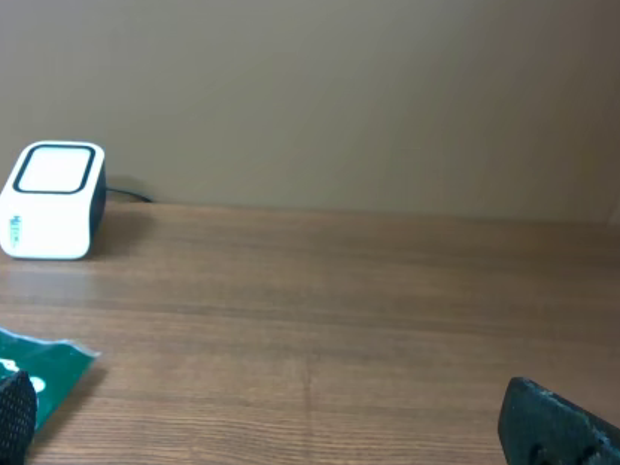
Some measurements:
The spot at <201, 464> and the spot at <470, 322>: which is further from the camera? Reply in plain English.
Ranking the spot at <201, 464> and the spot at <470, 322> by depth, the farther comes out as the spot at <470, 322>.

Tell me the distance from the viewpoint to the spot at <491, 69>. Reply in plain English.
The depth at the spot at <491, 69> is 593 millimeters.

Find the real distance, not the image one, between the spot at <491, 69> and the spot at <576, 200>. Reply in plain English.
The spot at <491, 69> and the spot at <576, 200> are 229 millimeters apart.

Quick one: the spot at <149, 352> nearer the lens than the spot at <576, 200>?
Yes.

